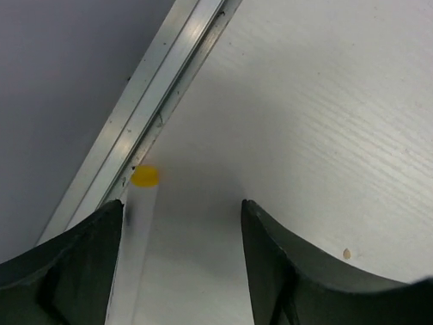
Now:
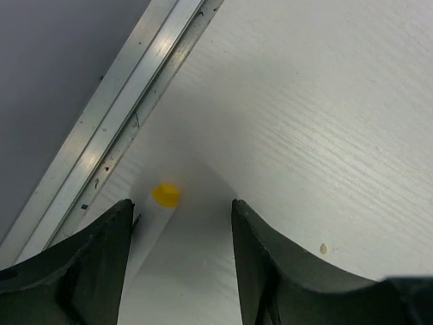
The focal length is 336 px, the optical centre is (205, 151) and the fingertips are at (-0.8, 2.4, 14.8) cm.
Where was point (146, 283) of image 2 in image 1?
[166, 269]
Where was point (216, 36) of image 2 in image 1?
[234, 37]
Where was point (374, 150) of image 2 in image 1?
[403, 153]
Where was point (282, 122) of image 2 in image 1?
[303, 124]
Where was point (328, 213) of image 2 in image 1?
[352, 217]
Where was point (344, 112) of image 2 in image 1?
[369, 113]
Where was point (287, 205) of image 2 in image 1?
[307, 208]
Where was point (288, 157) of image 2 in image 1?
[309, 159]
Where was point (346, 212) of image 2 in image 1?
[372, 217]
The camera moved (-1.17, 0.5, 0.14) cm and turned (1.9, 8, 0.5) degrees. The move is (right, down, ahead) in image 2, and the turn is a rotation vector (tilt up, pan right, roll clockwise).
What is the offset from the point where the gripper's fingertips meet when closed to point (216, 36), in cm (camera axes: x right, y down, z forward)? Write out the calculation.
Same point in image 1: (234, 37)
Lens distortion: small
Corrected for the turn = (234, 37) rotated by (-1.9, -8, -0.5) degrees = (186, 49)
Parallax in x = 186 - 216 = -30 px
Pixels from centre = 186 - 205 = -19 px
Depth = (focal length × move right - pixels from centre × move ahead) / parallax = (336 × (-1.17) - (-19) × 0.14) / (-30) = (-393.12 - (-2.66)) / (-30) = -390.46 / (-30) = 13.0 cm
Right of the camera = (x - centre x) × depth / focal length = (216 - 205) × 13.0 / 336 = 0.4 cm
Down from the camera = (y - centre y) × depth / focal length = (36 - 151) × 13.0 / 336 = -4.4 cm
Offset = (right, down, depth) - fingertips = (0.4, -4.4, 13.0) - (-0.8, 2.4, 14.8) = (1.2, -6.8, -1.8) cm
Between the fingers? no
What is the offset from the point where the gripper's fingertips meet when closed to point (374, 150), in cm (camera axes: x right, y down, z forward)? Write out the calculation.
Same point in image 1: (403, 153)
Lens distortion: small
Corrected for the turn = (403, 153) rotated by (-1.9, -8, -0.5) degrees = (344, 162)
Parallax in x = 344 - 374 = -30 px
Pixels from centre = 344 - 205 = 139 px
Depth = (focal length × move right - pixels from centre × move ahead) / parallax = (336 × (-1.17) - 139 × 0.14) / (-30) = (-393.12 - 19.46) / (-30) = -412.58 / (-30) = 13.8 cm
Right of the camera = (x - centre x) × depth / focal length = (374 - 205) × 13.8 / 336 = 6.9 cm
Down from the camera = (y - centre y) × depth / focal length = (150 - 151) × 13.8 / 336 = 0.0 cm
Offset = (right, down, depth) - fingertips = (6.9, 0.0, 13.8) - (-0.8, 2.4, 14.8) = (7.7, -2.4, -1.0) cm
Between the fingers? no
